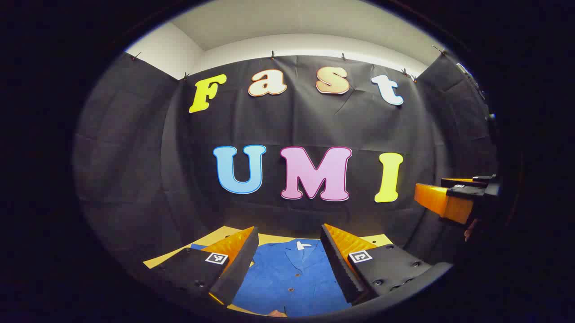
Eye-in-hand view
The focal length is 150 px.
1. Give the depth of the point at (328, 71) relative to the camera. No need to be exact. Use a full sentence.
The range from the camera to the point at (328, 71) is 66 centimeters.
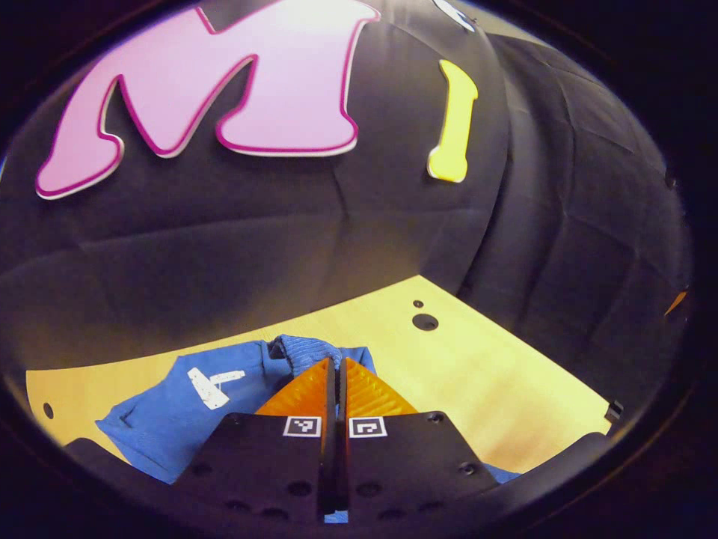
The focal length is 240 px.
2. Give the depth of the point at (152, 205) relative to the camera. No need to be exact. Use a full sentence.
The range from the camera to the point at (152, 205) is 17 centimeters.
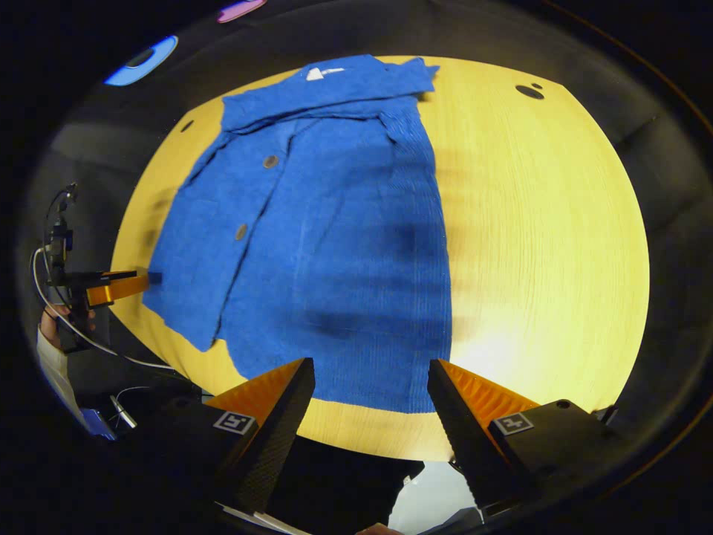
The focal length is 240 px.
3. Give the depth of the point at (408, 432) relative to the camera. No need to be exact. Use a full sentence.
The range from the camera to the point at (408, 432) is 17 centimeters.
